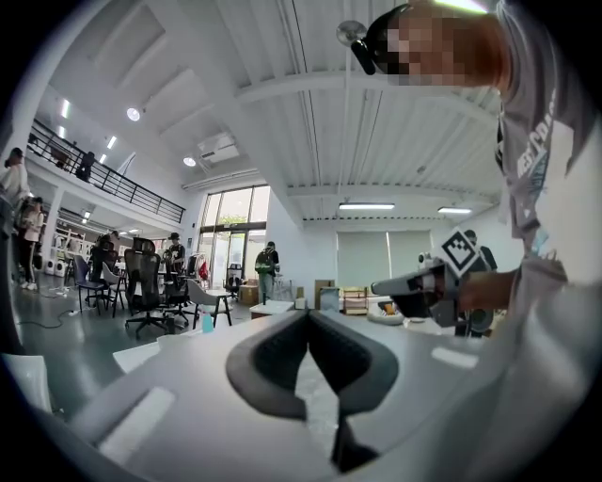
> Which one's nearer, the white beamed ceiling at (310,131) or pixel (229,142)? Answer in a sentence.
It looks like the white beamed ceiling at (310,131) is nearer.
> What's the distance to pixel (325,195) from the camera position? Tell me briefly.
Maybe 270 centimetres.
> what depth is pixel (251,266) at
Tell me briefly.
503 centimetres or so.
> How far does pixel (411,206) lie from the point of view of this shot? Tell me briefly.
Close to 350 centimetres.
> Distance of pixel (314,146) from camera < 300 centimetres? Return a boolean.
true
